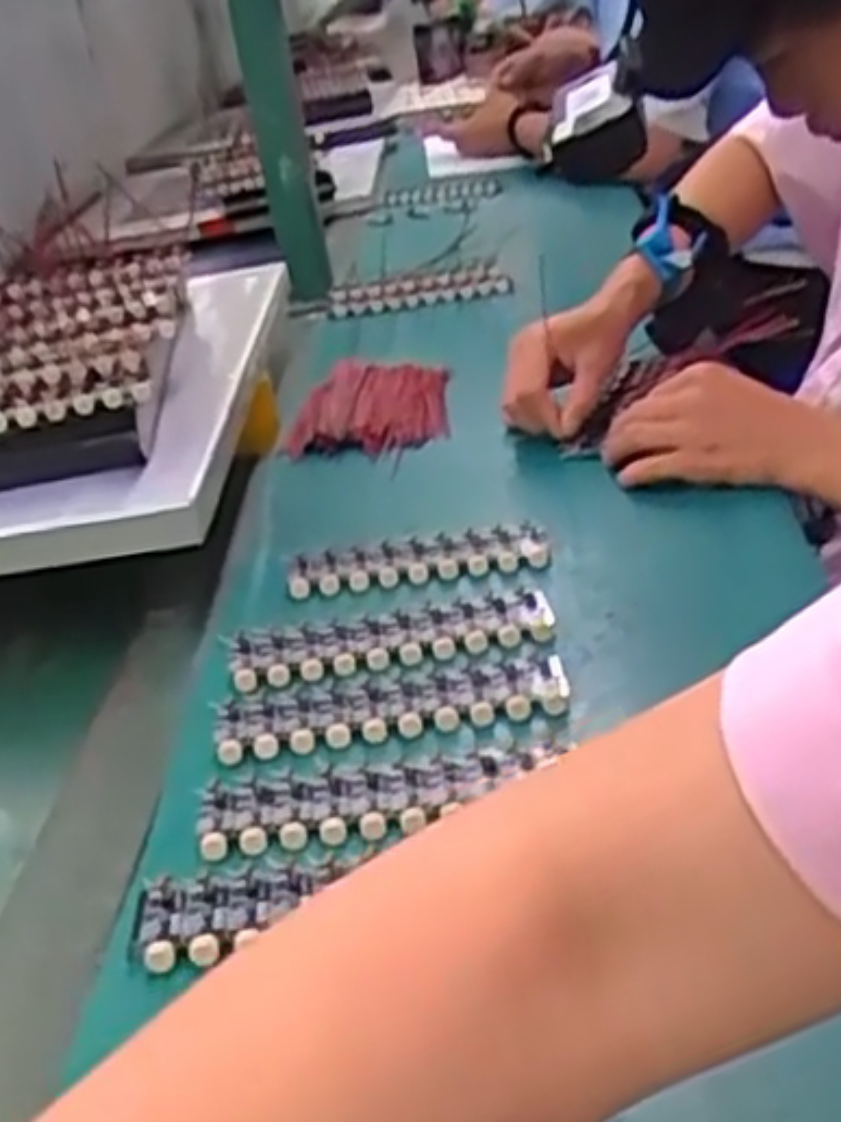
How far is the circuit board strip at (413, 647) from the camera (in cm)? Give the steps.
Edge pixels: (229, 666), (553, 611)
Real size ≈ 15.8 cm
Size in pixels = sqrt((553 - 229)^2 + (666 - 611)^2) = 329 px
Focal length ≈ 1390 px
Distance from the camera = focal length * real size / size in pixels = 1390 * 15.8 / 329 = 66.8 cm
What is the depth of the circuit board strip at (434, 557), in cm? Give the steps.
Edge pixels: (286, 578), (550, 542)
Real size ≈ 14.1 cm
Size in pixels = sqrt((550 - 286)^2 + (578 - 542)^2) = 266 px
Distance from the camera = focal length * real size / size in pixels = 1390 * 14.1 / 266 = 73.7 cm
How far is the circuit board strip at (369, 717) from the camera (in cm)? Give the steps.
Edge pixels: (213, 735), (568, 682)
Real size ≈ 15.8 cm
Size in pixels = sqrt((568 - 213)^2 + (735 - 682)^2) = 359 px
Distance from the camera = focal length * real size / size in pixels = 1390 * 15.8 / 359 = 61.2 cm
